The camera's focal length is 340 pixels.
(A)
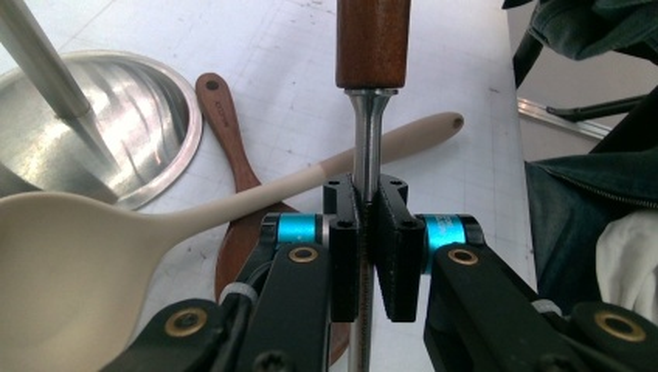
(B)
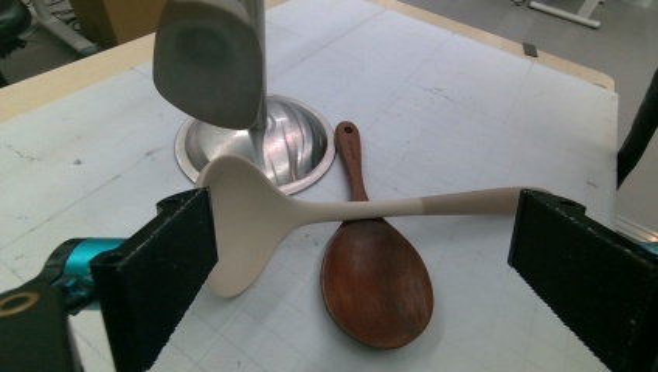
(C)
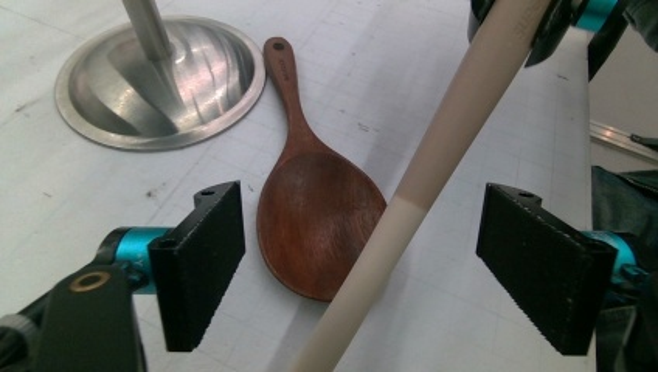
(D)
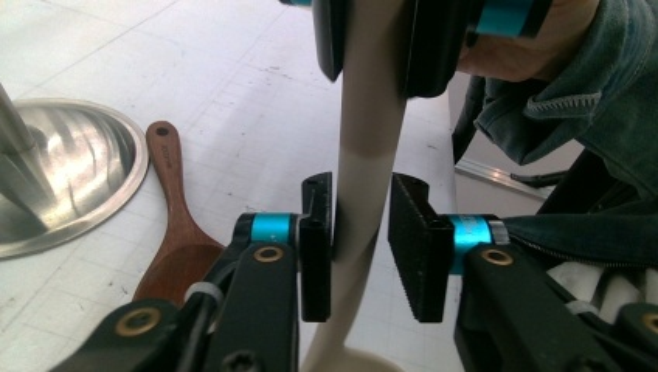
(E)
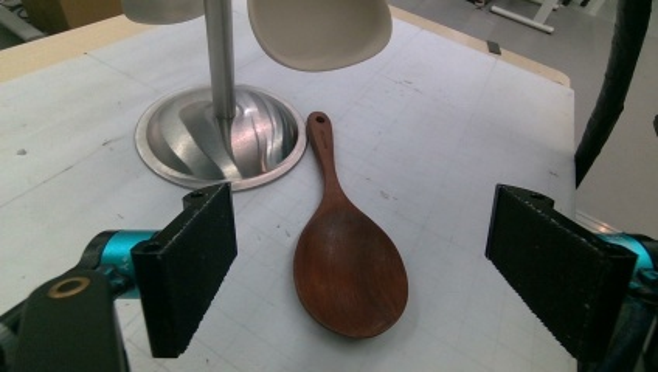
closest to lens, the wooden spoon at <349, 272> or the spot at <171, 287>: The spot at <171, 287>.
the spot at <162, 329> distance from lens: 6.7 centimeters.
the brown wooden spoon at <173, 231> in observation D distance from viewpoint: 20.8 centimeters.
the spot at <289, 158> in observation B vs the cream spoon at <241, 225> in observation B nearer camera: The cream spoon at <241, 225> in observation B.
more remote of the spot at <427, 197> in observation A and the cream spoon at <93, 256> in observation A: The spot at <427, 197> in observation A.
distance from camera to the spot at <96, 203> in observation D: 22.1 centimeters.
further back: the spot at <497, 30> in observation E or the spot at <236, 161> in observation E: The spot at <497, 30> in observation E.
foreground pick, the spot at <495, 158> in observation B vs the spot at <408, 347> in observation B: The spot at <408, 347> in observation B.
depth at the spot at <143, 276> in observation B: 6.4 centimeters.
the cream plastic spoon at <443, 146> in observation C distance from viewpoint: 12.7 centimeters.
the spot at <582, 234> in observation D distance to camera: 32.5 centimeters.
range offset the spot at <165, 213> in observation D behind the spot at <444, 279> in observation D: 15.1 centimeters.
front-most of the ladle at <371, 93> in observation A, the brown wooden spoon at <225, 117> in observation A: The ladle.
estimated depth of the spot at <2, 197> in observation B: 25.0 centimeters.
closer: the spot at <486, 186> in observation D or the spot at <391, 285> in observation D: The spot at <391, 285> in observation D.
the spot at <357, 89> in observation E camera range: 39.4 centimeters.
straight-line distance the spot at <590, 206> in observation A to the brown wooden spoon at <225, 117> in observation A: 36.6 centimeters.
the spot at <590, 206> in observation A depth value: 34.5 centimeters.
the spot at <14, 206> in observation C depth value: 18.9 centimeters.
